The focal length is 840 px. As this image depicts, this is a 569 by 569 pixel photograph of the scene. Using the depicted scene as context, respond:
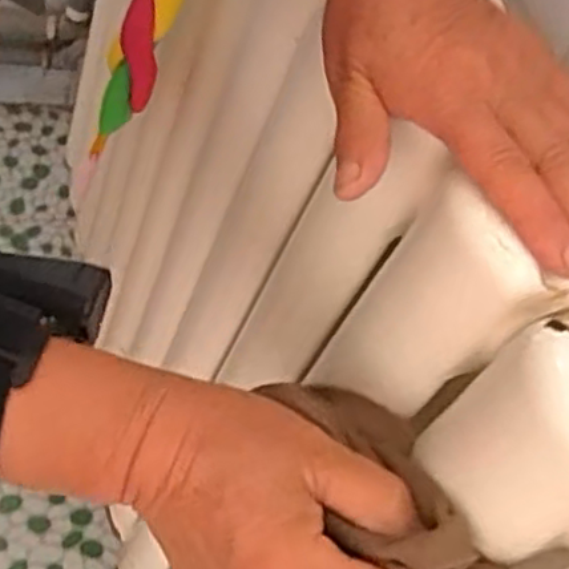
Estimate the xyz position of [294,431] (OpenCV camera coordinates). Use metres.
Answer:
(0.003, 0.053, 0.318)

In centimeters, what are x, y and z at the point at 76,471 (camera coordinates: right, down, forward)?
(-7.6, 6.7, 31.5)

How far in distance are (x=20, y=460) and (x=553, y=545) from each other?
18.9cm

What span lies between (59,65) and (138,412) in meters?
1.150

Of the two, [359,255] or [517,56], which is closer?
[517,56]

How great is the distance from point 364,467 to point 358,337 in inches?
3.29

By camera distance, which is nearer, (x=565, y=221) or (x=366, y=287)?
(x=565, y=221)

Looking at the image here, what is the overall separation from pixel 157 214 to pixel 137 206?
7.9 centimetres

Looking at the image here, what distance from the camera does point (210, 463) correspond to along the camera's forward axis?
306mm

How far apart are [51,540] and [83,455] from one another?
83.3cm

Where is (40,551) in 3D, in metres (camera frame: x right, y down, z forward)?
(-0.298, 0.320, 1.064)

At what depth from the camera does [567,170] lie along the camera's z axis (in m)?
0.303

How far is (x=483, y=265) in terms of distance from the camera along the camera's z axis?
0.998 ft

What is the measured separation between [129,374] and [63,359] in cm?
2.5

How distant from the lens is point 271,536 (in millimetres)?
296

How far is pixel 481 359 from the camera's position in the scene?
1.097 ft

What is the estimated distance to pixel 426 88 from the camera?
307 millimetres

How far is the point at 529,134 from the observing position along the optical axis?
0.304 m

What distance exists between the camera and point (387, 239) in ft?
1.227

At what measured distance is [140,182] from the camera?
0.759m
